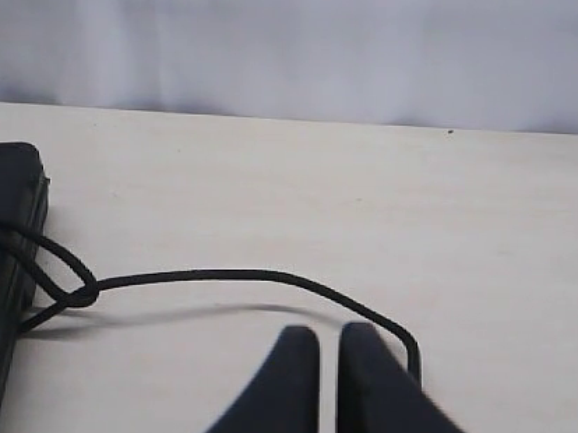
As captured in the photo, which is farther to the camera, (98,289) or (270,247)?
(270,247)

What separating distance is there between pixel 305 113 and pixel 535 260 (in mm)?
305

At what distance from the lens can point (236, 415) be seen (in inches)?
3.33

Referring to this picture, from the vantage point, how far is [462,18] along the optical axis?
664mm

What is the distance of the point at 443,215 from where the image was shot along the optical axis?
0.563m

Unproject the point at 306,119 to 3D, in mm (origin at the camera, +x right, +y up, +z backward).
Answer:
(19, 103, -728)

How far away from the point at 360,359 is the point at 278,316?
1.149 feet

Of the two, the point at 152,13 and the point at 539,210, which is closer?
the point at 539,210

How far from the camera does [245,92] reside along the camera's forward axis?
0.717 m

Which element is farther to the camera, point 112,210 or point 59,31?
point 59,31

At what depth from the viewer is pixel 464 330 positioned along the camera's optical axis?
439 mm

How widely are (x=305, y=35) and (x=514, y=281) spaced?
33.1 centimetres

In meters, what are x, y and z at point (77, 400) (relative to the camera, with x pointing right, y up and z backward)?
(-0.115, -0.100, -0.381)

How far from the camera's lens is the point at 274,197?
58.0cm

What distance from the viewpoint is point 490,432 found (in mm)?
368

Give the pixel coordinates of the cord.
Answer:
[212,275]

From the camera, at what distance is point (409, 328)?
43.9cm

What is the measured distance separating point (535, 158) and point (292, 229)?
0.917 ft
